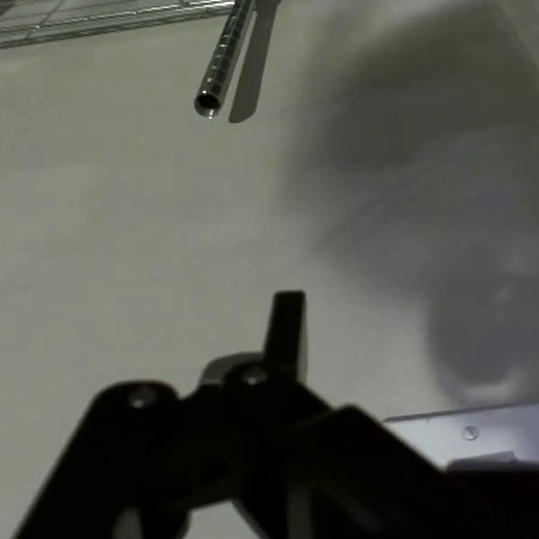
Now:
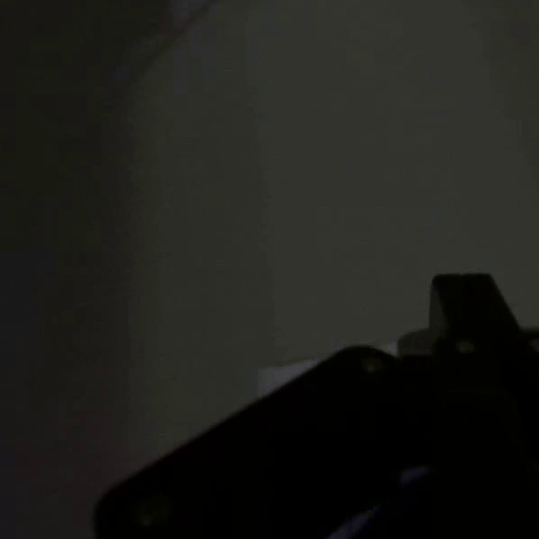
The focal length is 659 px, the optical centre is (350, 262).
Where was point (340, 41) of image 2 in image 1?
[434, 223]
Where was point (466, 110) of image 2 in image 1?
[526, 272]
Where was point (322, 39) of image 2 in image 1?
[421, 221]
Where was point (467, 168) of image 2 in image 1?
[528, 307]
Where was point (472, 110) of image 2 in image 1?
[530, 272]
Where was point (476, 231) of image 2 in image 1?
[535, 346]
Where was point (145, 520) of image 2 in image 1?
on the gripper
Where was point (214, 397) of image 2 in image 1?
hidden
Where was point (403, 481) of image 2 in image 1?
on the gripper
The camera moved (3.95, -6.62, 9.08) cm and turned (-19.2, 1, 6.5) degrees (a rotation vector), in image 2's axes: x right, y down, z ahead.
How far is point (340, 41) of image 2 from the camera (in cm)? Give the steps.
Match in image 1: (434, 223)
Lens distortion: small
Corrected for the turn = (434, 223) rotated by (19.2, -1, -6.5) degrees = (410, -21)
Disparity in x = 410 - 340 = 70 px
Pixels from centre = 410 - 350 = 60 px
Depth = (focal length * move right - pixels from centre * move ahead) / disparity = (659 * 3.95 - 60 * 9.08) / 70 = (2603.05 - 544.8) / 70 = 2058.25 / 70 = 29.4 cm
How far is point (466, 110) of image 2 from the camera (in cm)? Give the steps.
Match in image 1: (526, 272)
Lens distortion: small
Corrected for the turn = (526, 272) rotated by (19.2, -1, -6.5) degrees = (510, 24)
Disparity in y = 24 - 110 = -86 px
Pixels from centre = 24 - 262 = -238 px
Depth = (focal length * move down - pixels from centre * move ahead) / disparity = (659 * (-6.62) - (-238) * 9.08) / (-86) = (-4362.58 - (-2161.04)) / (-86) = -2201.54 / (-86) = 25.6 cm
